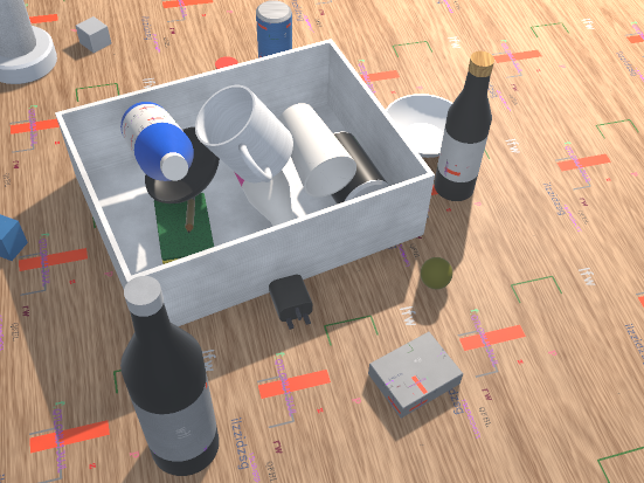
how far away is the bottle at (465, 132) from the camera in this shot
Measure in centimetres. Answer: 104.5 cm
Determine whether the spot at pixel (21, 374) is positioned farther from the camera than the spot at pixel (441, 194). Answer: no
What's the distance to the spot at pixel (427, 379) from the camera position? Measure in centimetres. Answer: 93.2 cm
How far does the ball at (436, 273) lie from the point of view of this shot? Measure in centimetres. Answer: 101.7 cm
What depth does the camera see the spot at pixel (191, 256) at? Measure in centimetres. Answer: 92.3 cm
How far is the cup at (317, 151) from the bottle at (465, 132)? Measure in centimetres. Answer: 19.9 cm
